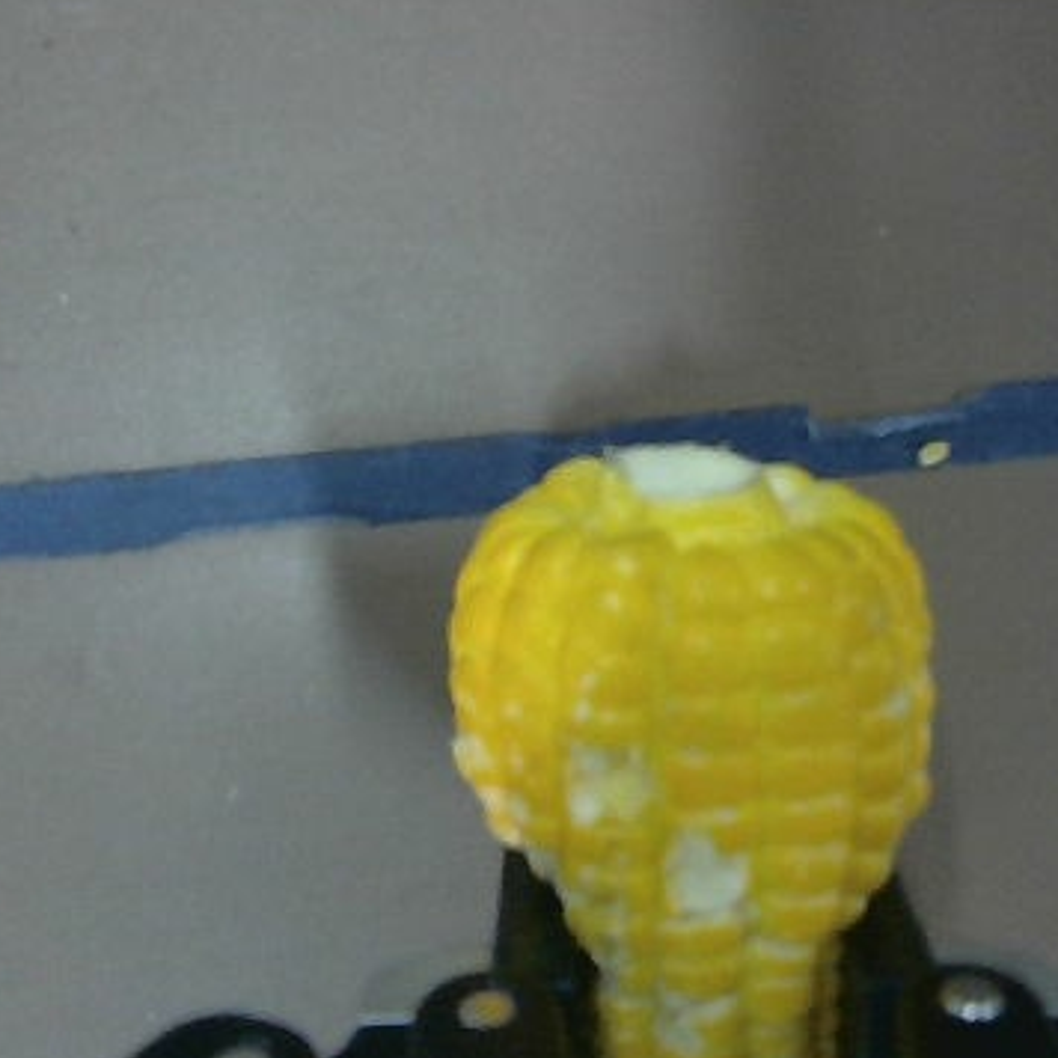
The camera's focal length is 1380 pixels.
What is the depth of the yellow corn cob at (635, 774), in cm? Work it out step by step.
Physical span ≈ 4.3 cm
Endpoints: (465, 774), (925, 774)
Span in pixels = 925 − 465 = 460 px
Distance from the camera = focal length × physical span / span in pixels = 1380 × 4.3 / 460 = 12.9 cm
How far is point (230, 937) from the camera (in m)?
0.185
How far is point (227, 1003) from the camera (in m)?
0.187
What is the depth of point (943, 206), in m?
0.169
